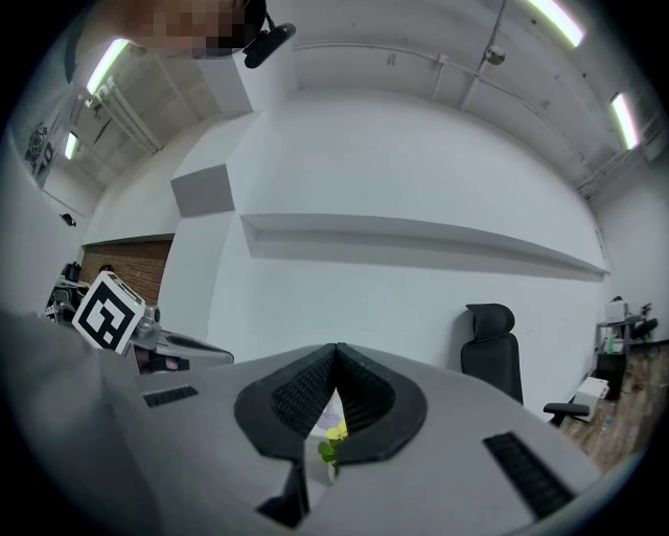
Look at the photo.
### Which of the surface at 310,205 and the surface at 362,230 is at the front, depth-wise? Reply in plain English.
Closer: the surface at 310,205

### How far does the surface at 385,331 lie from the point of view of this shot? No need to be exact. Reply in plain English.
About 63 cm.

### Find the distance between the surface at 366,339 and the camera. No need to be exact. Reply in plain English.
62 cm or so.

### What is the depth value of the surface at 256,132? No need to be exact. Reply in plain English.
Its depth is about 63 cm.

